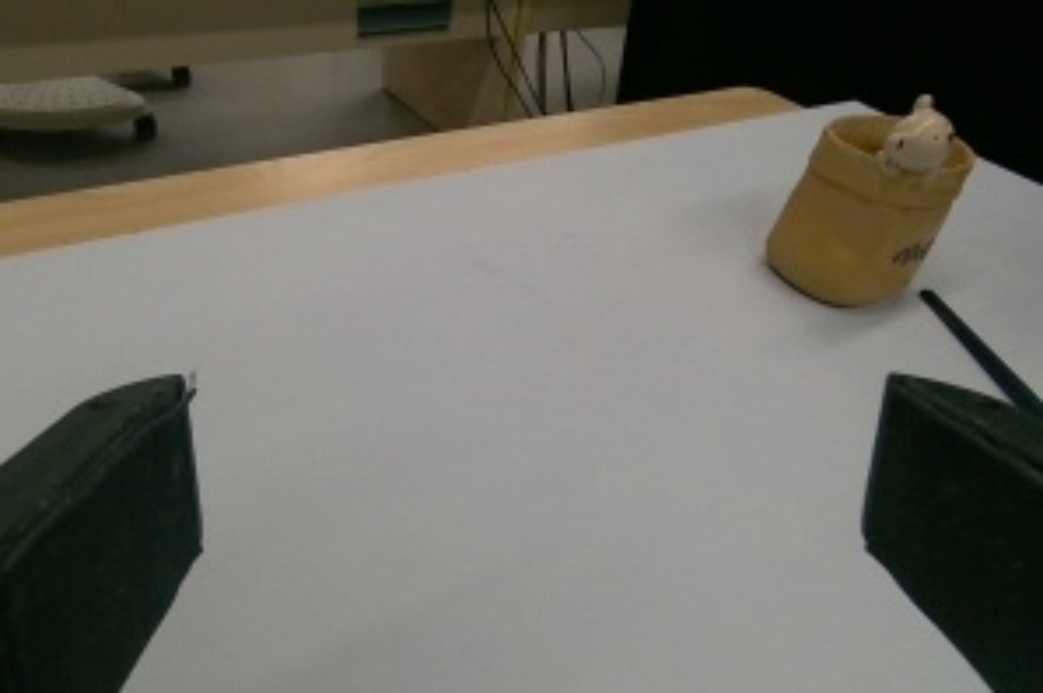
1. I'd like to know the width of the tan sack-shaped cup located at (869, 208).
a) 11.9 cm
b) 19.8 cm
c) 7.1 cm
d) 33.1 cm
c)
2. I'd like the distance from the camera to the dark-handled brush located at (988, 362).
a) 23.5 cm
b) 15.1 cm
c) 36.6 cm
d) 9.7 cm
c)
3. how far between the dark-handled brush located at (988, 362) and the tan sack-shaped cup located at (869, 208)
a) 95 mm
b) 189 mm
a)
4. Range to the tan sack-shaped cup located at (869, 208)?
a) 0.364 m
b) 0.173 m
a)
